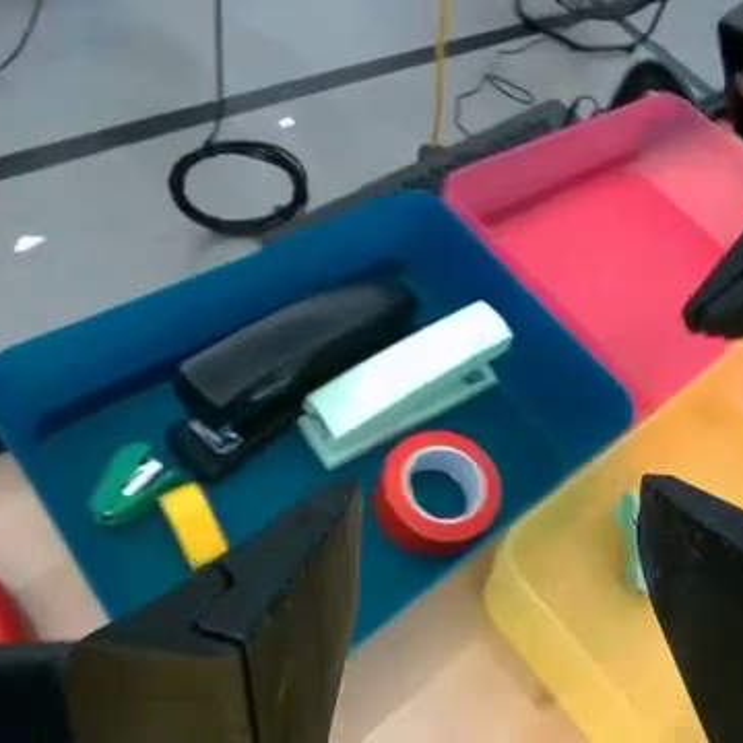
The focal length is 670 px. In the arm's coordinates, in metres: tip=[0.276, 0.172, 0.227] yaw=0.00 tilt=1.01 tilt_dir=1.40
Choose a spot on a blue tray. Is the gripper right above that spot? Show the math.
Blue tray: pixel (77, 382)
Going straight down, the gripper lands at: (317, 726)
Offset right in the picture ≈ -0.133 m
Offset up in the picture ≈ 0.135 m
Picture right, in the arm's axes = (cos(yaw), sin(yaw)) = (cos(0.00), sin(0.00)) = (1.000, 0.000)
Picture up, in the arm's axes = (-sin(yaw), cos(yaw)) = (0.000, 1.000)
Move = offset right × picture right + offset up × picture up = -0.133 × (1.000, 0.000) + 0.135 × (0.000, 1.000) = (-0.133, 0.135) m
New position = tip + move = (0.276, 0.172) + (-0.133, 0.135) = (0.143, 0.307) m
Distance to move = √((-0.133)² + 0.135²) = 0.190 m
Lined up (within 0.02 m)? 0.190 ≥ 0.02, so no
